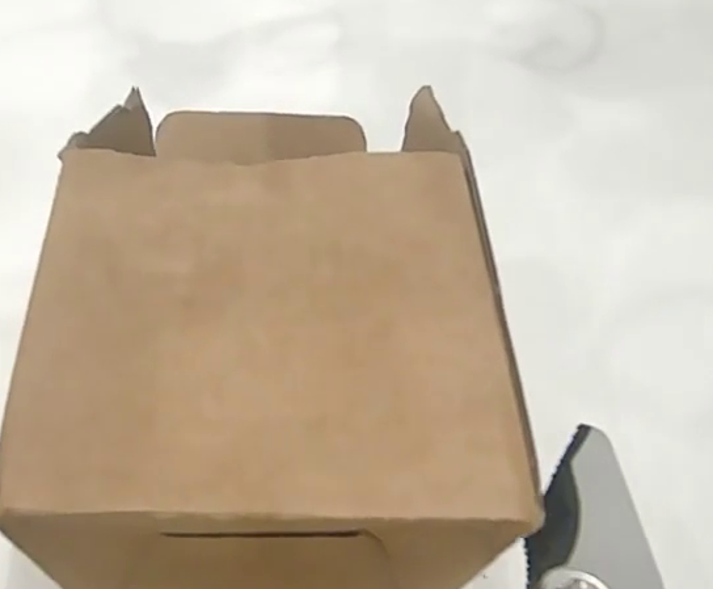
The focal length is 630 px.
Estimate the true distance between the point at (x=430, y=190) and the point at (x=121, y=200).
approximately 5.8 cm
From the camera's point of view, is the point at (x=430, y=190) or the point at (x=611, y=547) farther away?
the point at (x=430, y=190)
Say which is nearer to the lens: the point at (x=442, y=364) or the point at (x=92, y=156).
the point at (x=442, y=364)
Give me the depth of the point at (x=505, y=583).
approximately 15.9 cm
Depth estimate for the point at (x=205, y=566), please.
approximately 10.1 cm
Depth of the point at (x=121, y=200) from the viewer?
approximately 11.8 cm
